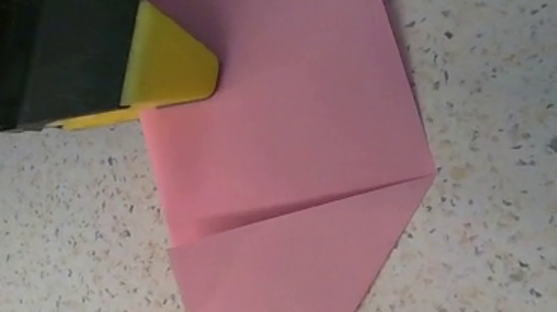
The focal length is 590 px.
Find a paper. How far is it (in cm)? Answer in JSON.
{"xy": [295, 177], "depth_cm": 21.2}
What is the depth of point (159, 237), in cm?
26.1
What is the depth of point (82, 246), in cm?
29.5
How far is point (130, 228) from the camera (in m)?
0.27
